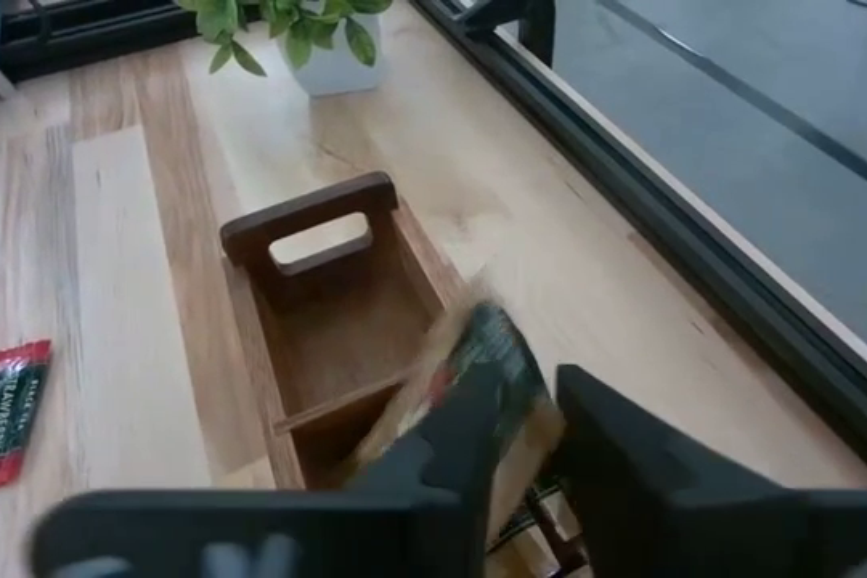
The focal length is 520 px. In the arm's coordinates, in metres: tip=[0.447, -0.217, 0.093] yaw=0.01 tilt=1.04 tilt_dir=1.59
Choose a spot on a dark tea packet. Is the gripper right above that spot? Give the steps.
Dark tea packet: pixel (4, 374)
Where the gripper would land: (506, 522)
Offset right in the image: about -0.221 m
Offset up in the image: about 0.060 m
Image right, in the arm's axes = (cos(yaw), sin(yaw)) = (cos(0.01), sin(0.01)) = (1.000, 0.010)
Image up, in the arm's axes = (-sin(yaw), cos(yaw)) = (-0.010, 1.000)
Move = offset right * image right + offset up * image up = -0.221 * (1.000, 0.010) + 0.060 * (-0.010, 1.000) = (-0.222, 0.058) m
Target = tip + move = (0.447, -0.217) + (-0.222, 0.058) = (0.225, -0.159) m
Distance to move = sqrt((-0.222)^2 + 0.058^2) = 0.229 m
Lined up (within 0.02 m)? 0.229 >= 0.02, so no
